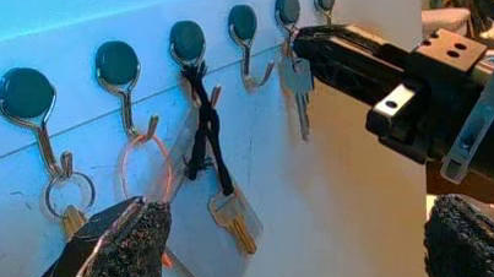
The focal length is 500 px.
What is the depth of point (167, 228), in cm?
11.2
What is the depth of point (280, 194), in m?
0.297
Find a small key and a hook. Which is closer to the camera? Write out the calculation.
Small key: at (228, 210), depth ~ 25.7 cm
Hook: at (117, 63), depth ~ 20.1 cm
Depths: 20.1 < 25.7
Closer to the camera: hook
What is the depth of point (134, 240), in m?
0.093
